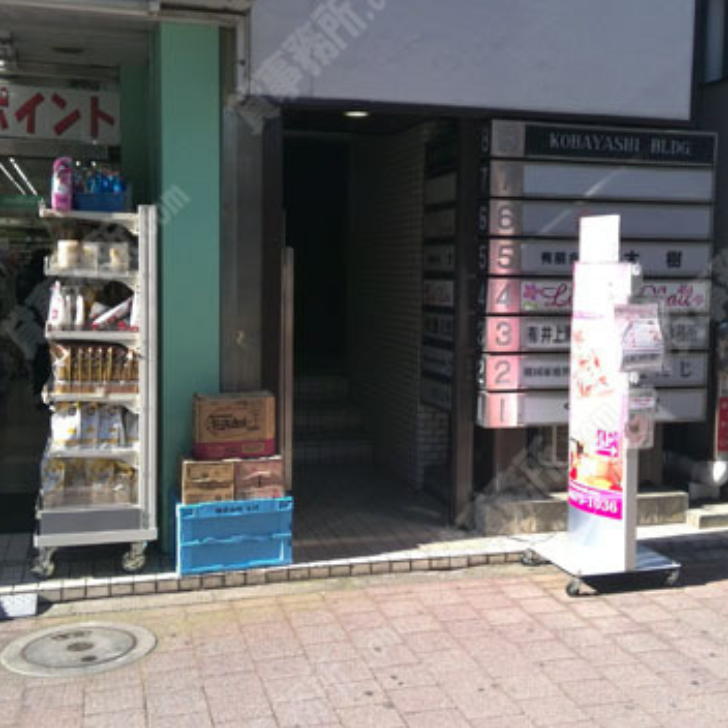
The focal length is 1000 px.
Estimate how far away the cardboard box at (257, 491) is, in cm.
479.3
